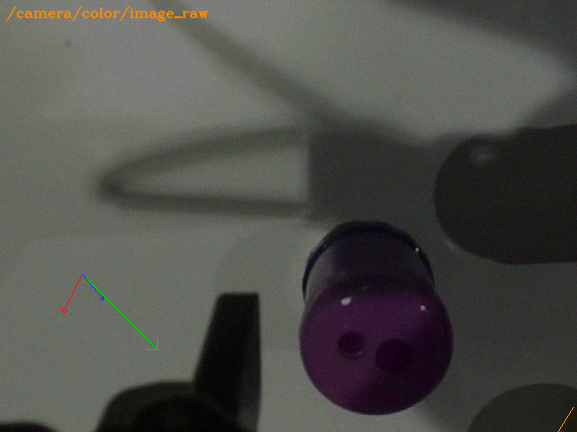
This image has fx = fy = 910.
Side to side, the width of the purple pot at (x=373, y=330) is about 4.1 cm.
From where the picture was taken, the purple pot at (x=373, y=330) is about 25.0 cm away.
